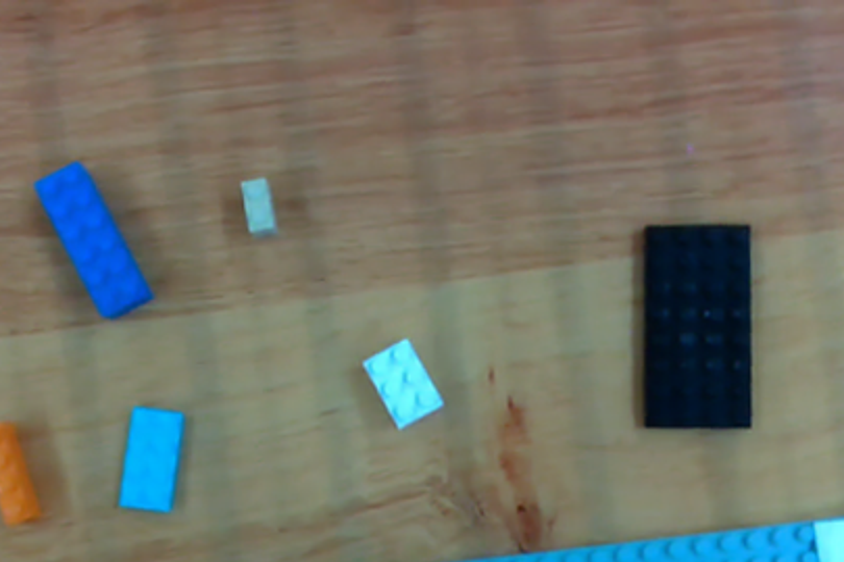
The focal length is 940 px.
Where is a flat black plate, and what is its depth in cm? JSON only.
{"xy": [694, 325], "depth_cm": 28.6}
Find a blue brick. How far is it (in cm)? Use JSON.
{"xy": [96, 238], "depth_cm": 28.6}
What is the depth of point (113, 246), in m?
0.29
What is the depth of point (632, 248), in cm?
29.2
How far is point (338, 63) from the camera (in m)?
0.29
